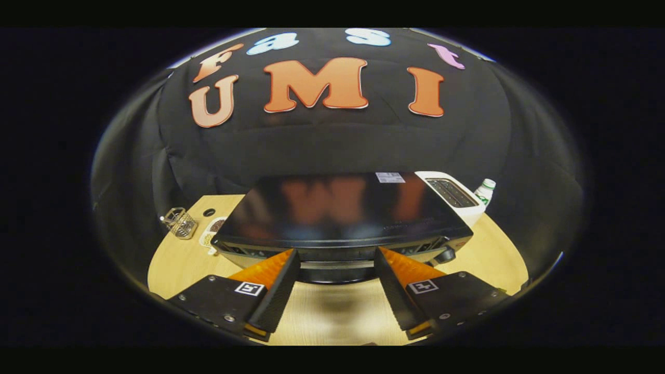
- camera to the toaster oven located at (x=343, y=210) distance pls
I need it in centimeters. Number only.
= 24.8
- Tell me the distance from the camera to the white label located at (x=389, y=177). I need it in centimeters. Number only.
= 34.2
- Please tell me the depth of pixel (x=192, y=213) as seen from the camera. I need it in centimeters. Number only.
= 58.3
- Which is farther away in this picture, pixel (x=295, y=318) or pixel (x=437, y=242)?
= pixel (x=295, y=318)
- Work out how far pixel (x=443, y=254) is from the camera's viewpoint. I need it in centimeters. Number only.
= 19.7
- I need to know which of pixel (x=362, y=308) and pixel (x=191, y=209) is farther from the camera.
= pixel (x=191, y=209)
